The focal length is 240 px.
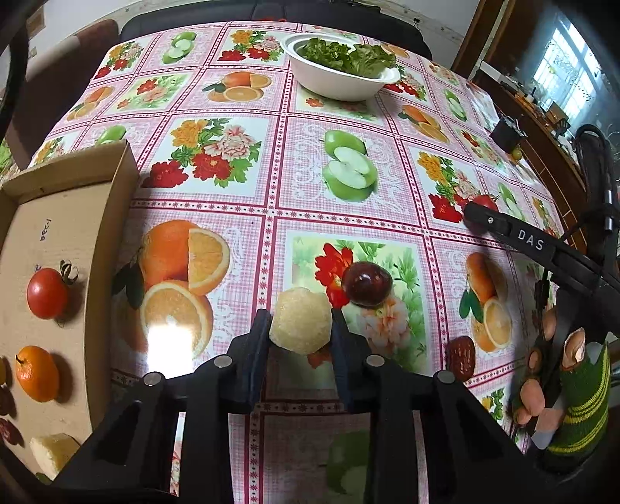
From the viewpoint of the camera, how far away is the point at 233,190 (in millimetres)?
163

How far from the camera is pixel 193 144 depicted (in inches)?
7.07

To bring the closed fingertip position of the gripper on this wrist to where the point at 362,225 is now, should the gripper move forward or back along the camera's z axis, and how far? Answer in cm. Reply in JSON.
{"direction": "forward", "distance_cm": 3.5}

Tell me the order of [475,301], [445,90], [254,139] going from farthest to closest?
[445,90] > [254,139] > [475,301]

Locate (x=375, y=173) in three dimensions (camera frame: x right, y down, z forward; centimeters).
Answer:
(6.7, -6.9, 19.1)

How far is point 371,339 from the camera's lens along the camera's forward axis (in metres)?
0.131

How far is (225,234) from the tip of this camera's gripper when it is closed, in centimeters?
6.8

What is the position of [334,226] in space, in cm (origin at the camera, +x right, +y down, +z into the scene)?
(2.5, -1.9, 16.1)

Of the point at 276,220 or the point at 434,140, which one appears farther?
the point at 434,140

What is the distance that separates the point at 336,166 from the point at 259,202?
0.241ft

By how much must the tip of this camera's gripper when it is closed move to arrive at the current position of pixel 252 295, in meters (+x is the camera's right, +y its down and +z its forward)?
(-0.026, -0.011, 0.003)

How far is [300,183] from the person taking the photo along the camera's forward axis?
17.4 centimetres

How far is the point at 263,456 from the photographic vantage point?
93 millimetres

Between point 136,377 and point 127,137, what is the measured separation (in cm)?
21.8

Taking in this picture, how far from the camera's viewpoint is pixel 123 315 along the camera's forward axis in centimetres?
11.3

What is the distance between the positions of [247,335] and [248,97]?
0.243m

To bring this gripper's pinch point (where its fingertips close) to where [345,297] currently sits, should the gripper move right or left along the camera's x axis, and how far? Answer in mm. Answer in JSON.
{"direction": "right", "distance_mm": 28}

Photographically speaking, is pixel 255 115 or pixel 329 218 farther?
pixel 255 115

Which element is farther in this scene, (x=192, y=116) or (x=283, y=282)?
(x=192, y=116)

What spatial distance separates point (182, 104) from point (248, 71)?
0.108 meters

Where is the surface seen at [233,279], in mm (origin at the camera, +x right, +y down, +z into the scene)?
(-38, 15, 136)

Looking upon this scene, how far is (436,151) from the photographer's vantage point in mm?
228

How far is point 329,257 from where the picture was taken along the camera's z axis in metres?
0.151

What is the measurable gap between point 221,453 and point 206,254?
0.381 feet

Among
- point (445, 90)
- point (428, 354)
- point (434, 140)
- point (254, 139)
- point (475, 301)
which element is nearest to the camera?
point (428, 354)

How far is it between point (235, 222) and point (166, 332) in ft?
0.269

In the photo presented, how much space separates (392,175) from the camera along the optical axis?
19.3cm
